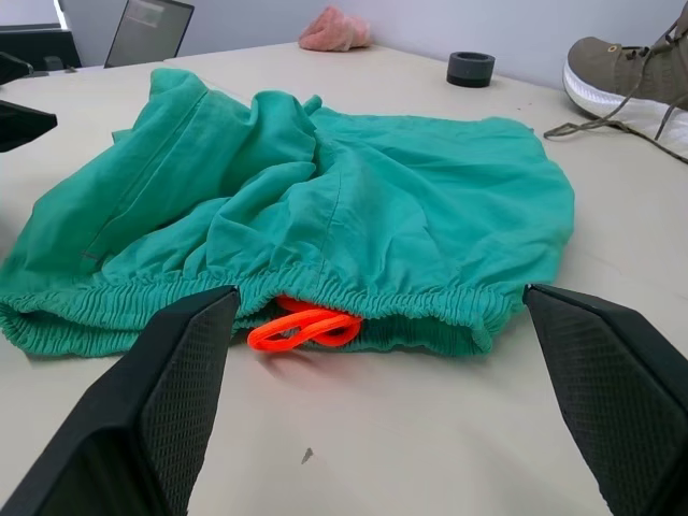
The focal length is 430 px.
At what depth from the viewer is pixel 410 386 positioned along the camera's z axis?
0.603 ft

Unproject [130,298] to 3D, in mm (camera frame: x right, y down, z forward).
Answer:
(-100, 19, 201)

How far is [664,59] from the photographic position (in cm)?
40.8

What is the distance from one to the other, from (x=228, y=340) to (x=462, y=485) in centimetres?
10.8

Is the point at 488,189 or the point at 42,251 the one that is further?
the point at 488,189

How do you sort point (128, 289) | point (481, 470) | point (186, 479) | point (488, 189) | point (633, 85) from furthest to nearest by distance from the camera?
point (633, 85) → point (488, 189) → point (128, 289) → point (481, 470) → point (186, 479)

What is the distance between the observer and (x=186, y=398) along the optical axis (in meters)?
0.069

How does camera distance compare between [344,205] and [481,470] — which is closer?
[481,470]

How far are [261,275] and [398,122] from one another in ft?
0.852

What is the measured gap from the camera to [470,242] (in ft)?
0.762

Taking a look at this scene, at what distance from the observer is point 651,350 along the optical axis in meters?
0.065

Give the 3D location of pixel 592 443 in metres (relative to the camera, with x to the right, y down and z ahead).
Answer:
(0.045, 0.033, 0.075)

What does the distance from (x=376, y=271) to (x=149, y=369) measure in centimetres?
15.4

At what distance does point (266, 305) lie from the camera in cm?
20.1

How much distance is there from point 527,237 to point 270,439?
0.162 metres

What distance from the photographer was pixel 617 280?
0.249 metres

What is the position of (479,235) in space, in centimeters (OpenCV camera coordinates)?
(7.8, -1.2, 23.5)

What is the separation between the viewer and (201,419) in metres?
0.076

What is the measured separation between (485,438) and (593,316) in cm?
11.0

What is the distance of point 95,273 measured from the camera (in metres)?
0.227

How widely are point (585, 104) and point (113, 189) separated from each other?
503 mm

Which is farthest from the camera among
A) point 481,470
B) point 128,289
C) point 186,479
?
point 128,289

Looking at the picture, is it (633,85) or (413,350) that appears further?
(633,85)
